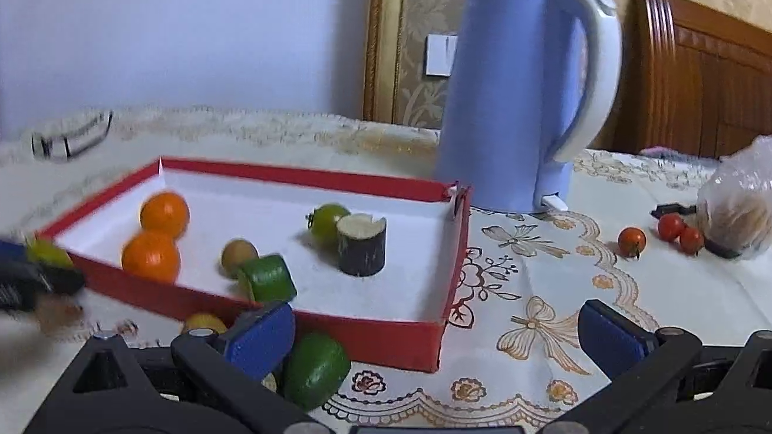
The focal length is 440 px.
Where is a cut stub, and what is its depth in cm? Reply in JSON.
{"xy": [361, 235], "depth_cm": 29.2}
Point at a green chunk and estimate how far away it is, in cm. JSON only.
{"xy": [263, 278], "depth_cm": 24.7}
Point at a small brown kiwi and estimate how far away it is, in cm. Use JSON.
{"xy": [237, 251], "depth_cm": 27.8}
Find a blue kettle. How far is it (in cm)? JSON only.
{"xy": [518, 115], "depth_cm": 39.7}
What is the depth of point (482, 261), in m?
0.337
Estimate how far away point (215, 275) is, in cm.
28.1
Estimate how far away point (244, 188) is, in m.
0.394
